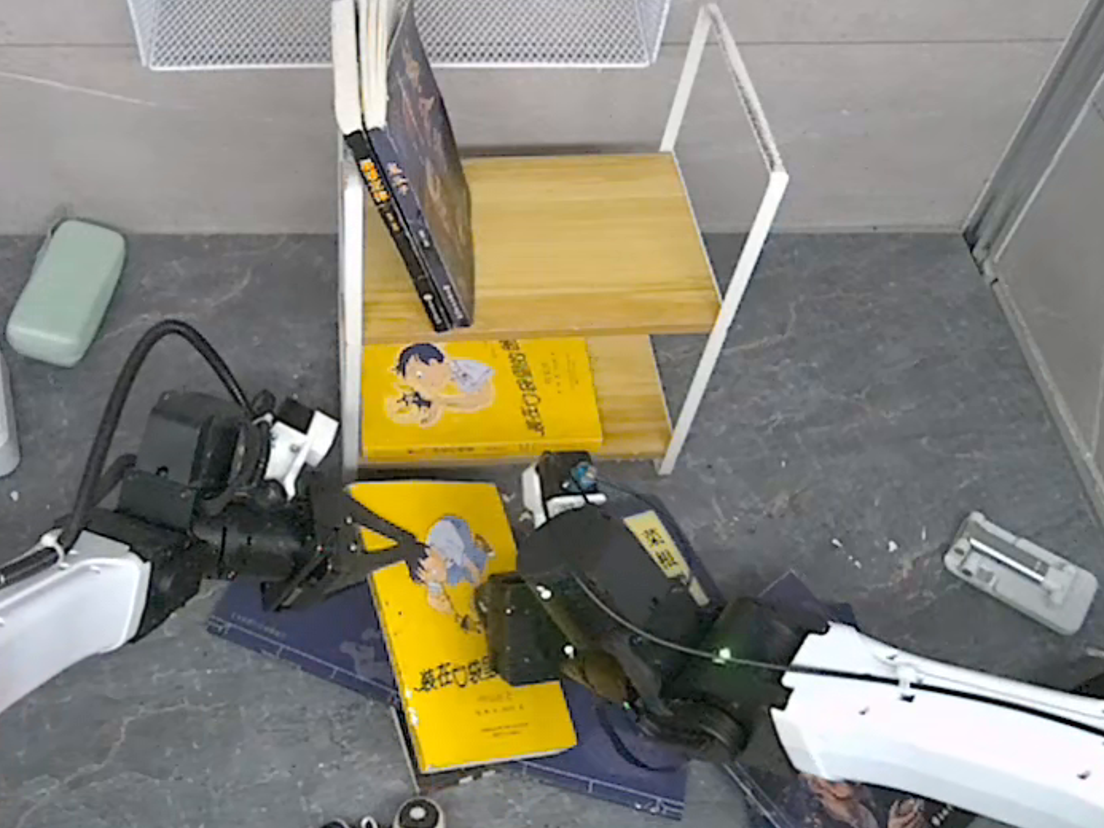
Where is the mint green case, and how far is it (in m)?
(64, 296), 1.154 m
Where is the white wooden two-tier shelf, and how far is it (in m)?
(604, 249), 0.936 m
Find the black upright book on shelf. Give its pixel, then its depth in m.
(387, 75), 0.763 m
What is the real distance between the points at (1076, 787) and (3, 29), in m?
0.99
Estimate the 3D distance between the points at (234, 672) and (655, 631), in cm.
40.8
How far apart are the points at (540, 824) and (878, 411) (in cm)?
51.7
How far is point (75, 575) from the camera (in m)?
0.62
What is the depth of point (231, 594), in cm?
96.5
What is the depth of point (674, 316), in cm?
90.1
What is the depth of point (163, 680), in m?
0.93
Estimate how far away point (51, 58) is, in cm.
109.8
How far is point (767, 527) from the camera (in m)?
1.02
